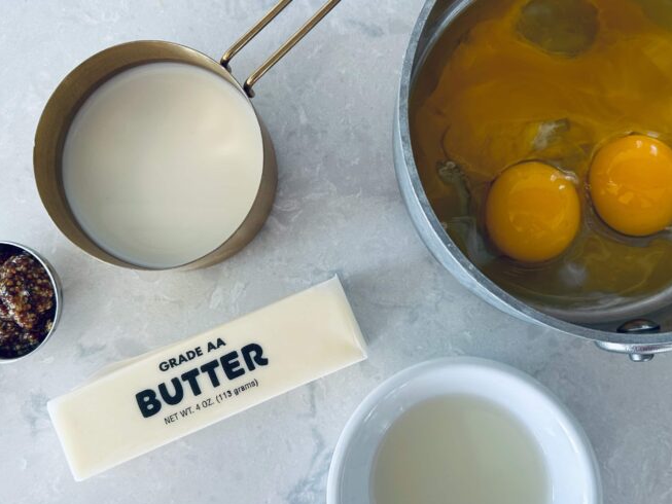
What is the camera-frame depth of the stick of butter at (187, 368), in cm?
26.3
